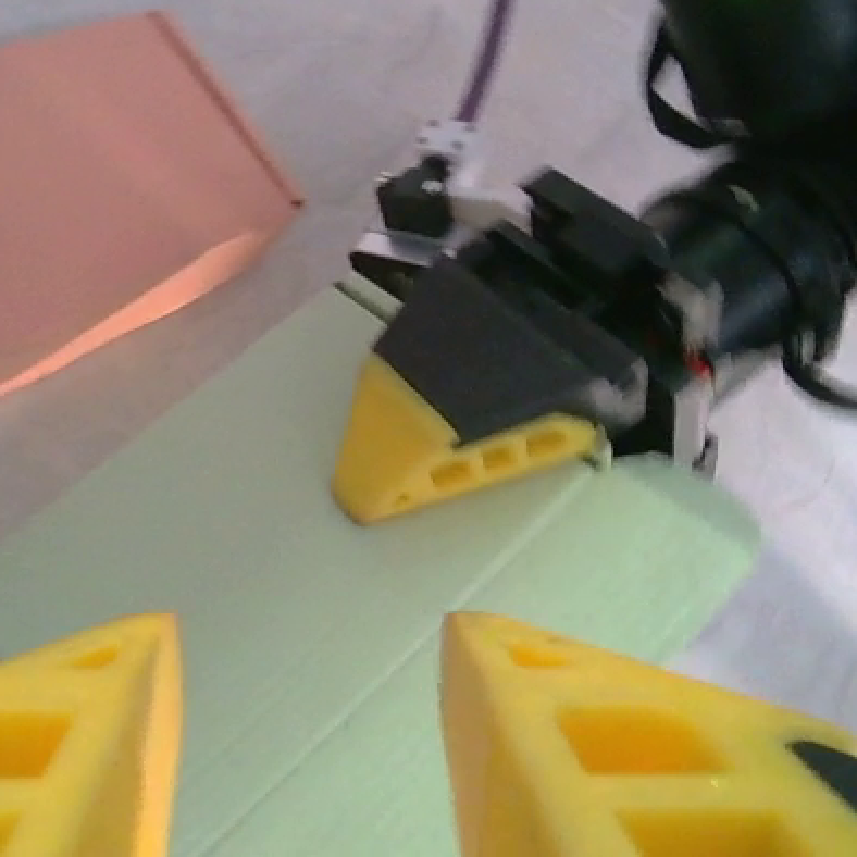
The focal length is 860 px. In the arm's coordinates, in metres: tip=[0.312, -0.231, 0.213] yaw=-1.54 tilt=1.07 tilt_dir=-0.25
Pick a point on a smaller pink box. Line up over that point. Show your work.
Smaller pink box: pixel (16, 203)
Spot straight below the gripper: (9, 784)
Error right in the picture ≈ -0.033 m
Error up in the picture ≈ 0.164 m
Picture right, in the arm's axes = (cos(yaw), sin(yaw)) = (cos(-1.54), sin(-1.54)) = (0.031, -1.000)
Picture up, in the arm's axes = (-sin(yaw), cos(yaw)) = (1.000, 0.031)
Move = error right * picture right + error up * picture up = -0.033 * (0.031, -1.000) + 0.164 * (1.000, 0.031) = (0.163, 0.038) m
New position = tip + move = (0.312, -0.231) + (0.163, 0.038) = (0.475, -0.193) m
Distance to move = sqrt(0.163^2 + 0.038^2) = 0.167 m
Lined up to begin with (within 0.02 m)? 0.167 >= 0.02, so no
